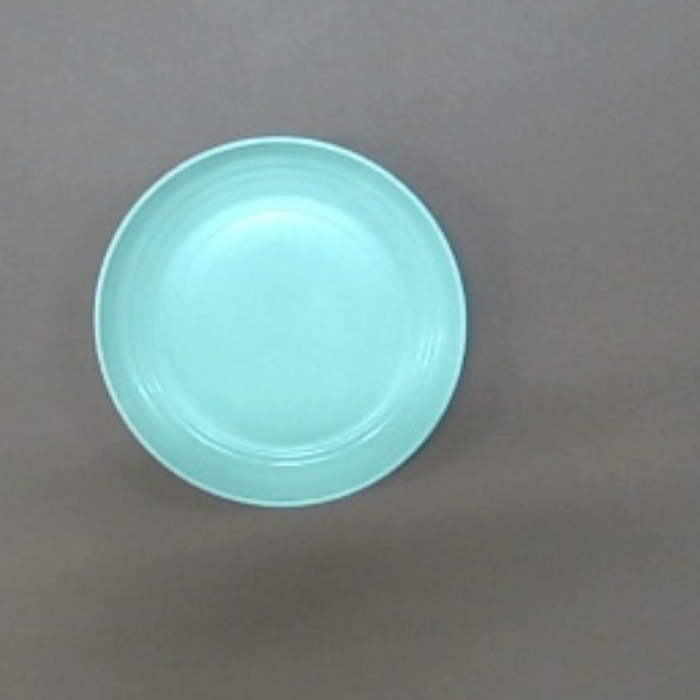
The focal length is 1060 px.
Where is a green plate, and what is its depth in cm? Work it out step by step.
Position in the image: (281, 322)
Endpoints: (93, 322), (467, 322)
Span in the image = 467 - 93 = 374 px
Actual span ≈ 19.8 cm
Depth = focal length · actual span / span in the image = 1060 · 19.8 / 374 = 56.1 cm
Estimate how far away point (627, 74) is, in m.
0.555
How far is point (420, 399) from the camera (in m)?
0.568
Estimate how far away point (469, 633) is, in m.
0.609
